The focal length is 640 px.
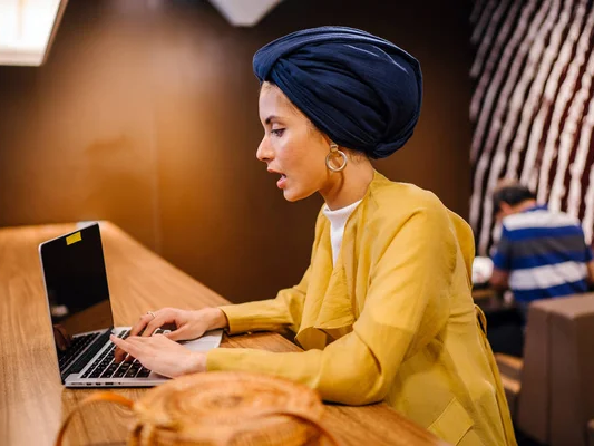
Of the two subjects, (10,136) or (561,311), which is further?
(10,136)

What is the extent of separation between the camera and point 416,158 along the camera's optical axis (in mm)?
4749

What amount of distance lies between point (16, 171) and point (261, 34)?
5.80 ft

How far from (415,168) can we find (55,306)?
12.8 feet

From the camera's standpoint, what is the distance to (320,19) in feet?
14.2

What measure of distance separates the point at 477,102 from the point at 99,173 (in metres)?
2.85

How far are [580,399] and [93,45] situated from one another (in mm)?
3167

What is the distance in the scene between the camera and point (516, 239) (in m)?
3.53

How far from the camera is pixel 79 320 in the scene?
1245 millimetres

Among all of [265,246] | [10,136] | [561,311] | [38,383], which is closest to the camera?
[38,383]

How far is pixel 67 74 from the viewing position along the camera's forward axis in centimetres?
370

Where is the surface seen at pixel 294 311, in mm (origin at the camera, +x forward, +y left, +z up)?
(1471, 5, -205)

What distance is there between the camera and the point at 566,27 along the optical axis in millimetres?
4287

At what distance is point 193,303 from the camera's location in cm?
171

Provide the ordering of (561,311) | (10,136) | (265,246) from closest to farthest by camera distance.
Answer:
(561,311), (10,136), (265,246)

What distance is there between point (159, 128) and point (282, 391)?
3423mm

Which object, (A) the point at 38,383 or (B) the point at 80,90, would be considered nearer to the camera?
(A) the point at 38,383

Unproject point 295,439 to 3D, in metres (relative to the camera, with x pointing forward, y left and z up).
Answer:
(0.71, 0.00, -0.24)

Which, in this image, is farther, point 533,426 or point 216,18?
point 216,18

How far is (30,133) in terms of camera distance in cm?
366

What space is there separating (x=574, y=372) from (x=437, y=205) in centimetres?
189

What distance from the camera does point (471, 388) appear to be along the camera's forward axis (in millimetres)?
1131

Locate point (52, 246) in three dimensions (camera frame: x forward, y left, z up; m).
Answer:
(1.16, 0.45, -0.04)
